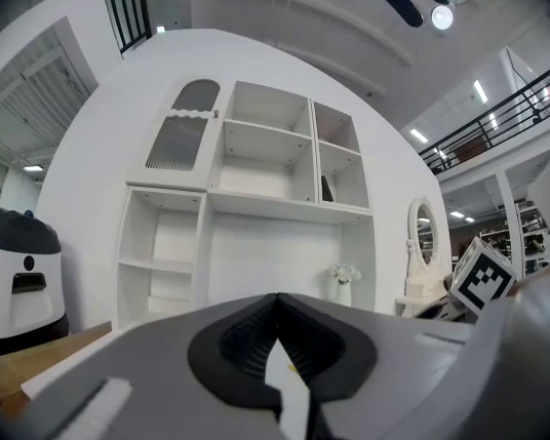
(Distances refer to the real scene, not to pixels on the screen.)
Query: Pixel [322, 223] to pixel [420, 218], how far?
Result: 1.219m
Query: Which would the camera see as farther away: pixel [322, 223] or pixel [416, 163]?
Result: Pixel [416, 163]
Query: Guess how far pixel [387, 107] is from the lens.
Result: 3.644m
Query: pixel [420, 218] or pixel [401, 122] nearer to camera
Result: Pixel [420, 218]
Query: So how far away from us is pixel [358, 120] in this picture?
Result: 1.197m
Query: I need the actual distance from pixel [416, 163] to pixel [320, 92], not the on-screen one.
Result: 1.364m
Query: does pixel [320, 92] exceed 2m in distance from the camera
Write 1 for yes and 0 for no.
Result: 0
